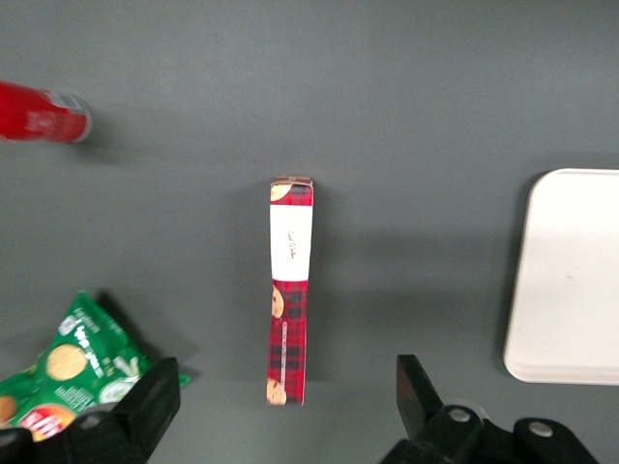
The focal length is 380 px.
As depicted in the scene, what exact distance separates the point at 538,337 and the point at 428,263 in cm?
17.0

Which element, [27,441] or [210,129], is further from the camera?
[210,129]

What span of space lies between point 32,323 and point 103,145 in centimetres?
24.4

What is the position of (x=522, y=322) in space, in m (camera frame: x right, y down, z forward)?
(0.258, 0.104, 0.457)

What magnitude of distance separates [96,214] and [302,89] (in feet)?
0.903

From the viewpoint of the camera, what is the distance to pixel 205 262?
446 mm

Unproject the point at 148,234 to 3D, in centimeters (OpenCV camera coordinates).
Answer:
(-19.2, -0.3, 43.8)

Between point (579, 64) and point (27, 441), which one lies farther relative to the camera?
point (579, 64)

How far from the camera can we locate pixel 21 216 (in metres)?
0.433

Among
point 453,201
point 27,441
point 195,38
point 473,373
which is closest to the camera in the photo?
point 27,441

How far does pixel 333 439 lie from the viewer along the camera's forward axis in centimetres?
50.0

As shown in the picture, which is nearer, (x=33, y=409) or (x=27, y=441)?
(x=27, y=441)

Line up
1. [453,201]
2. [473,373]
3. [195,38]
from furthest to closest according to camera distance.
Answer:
[473,373] > [453,201] > [195,38]

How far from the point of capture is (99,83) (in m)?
0.400

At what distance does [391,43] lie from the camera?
390 mm

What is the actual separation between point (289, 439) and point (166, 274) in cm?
27.4

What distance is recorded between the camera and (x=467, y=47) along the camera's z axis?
39.1 centimetres

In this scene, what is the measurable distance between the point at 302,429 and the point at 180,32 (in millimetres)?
498

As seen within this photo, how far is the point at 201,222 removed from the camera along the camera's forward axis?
436 millimetres

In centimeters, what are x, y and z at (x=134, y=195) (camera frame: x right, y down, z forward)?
(-20.3, -4.7, 42.8)

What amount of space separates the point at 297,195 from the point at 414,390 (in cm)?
24.8

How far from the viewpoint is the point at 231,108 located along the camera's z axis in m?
0.406

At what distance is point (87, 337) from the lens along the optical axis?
1.363ft
